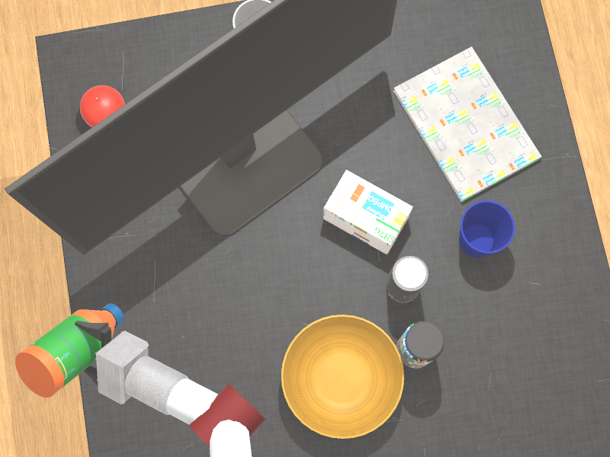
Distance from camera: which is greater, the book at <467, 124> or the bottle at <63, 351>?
book
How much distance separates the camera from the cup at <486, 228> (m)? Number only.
1.55
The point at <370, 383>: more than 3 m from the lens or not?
No
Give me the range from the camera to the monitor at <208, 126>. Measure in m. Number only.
1.31
